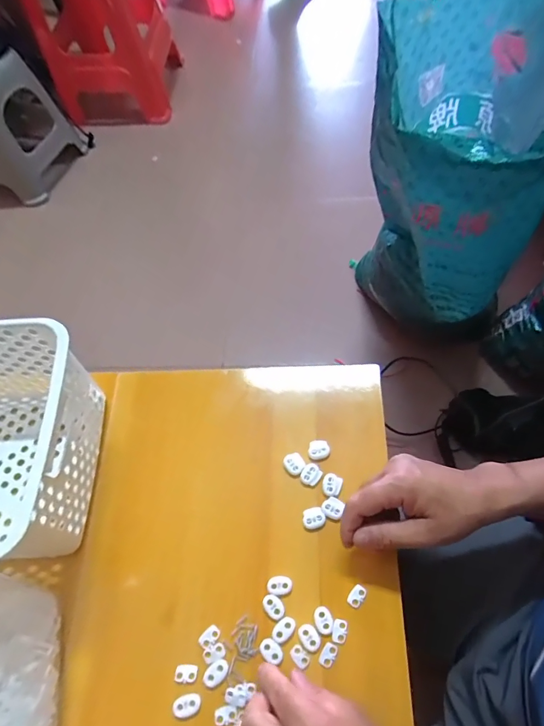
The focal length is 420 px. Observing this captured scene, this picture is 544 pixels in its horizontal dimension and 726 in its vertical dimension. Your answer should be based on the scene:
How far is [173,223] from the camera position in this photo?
1613mm

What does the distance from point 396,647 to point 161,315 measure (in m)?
1.617

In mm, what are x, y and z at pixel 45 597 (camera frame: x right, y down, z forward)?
(-192, 206, 366)

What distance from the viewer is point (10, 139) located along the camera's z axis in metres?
1.349

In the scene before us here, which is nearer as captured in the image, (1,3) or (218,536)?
(218,536)

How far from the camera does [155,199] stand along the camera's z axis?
1583 mm

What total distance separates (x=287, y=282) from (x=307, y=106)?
757 millimetres

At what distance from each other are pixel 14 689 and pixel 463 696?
41.2cm

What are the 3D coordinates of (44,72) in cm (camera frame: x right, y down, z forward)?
(-68.7, -88.0, 155.6)

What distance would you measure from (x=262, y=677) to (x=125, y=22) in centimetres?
166.0

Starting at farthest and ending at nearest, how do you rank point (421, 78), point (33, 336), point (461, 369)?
point (461, 369) → point (421, 78) → point (33, 336)

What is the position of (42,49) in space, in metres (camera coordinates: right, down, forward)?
(-0.658, -0.909, 1.494)

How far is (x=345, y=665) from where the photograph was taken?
32.6cm

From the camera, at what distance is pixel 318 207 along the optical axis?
1338 mm

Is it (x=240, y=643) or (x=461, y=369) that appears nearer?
(x=240, y=643)

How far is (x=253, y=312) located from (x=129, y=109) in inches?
29.67

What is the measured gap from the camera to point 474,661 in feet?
1.234

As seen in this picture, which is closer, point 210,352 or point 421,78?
point 421,78

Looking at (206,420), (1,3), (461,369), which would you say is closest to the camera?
(206,420)

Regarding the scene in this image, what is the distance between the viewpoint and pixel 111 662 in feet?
1.209

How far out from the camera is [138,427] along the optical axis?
0.480 meters

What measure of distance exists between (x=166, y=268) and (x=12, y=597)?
4.779 ft

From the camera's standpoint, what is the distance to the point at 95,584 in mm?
398
